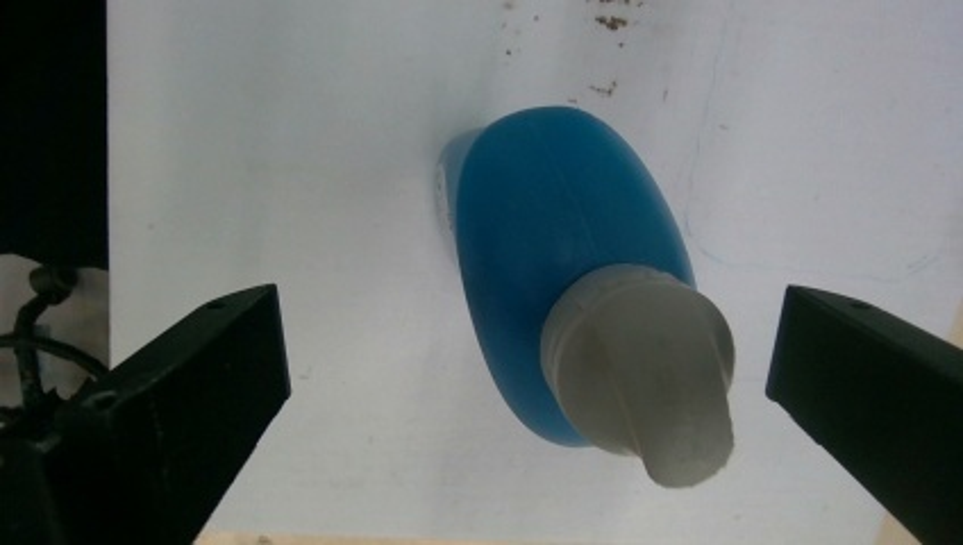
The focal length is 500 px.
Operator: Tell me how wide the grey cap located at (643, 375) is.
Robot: about 33 millimeters
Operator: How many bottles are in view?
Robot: There is one bottle.
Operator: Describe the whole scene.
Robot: A blue bottle with a grey cap stands on a white surface, seen from above between two black gripper fingers. The surface has some small brown specks near the top and faint marks on the right. Some dark cables are visible at the left edge.
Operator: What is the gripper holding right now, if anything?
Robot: Nothing
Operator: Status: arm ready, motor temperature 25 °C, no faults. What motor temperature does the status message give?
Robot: 25 °C
